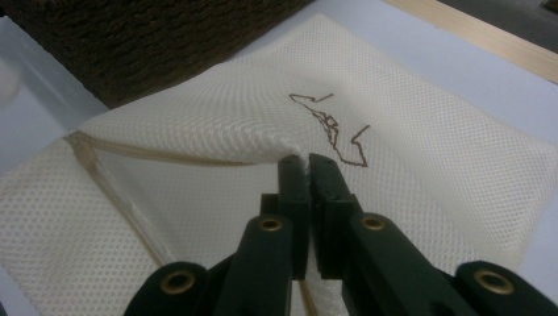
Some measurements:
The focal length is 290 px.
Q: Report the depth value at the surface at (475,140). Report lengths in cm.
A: about 25.4 cm
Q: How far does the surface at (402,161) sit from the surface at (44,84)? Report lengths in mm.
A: about 349 mm
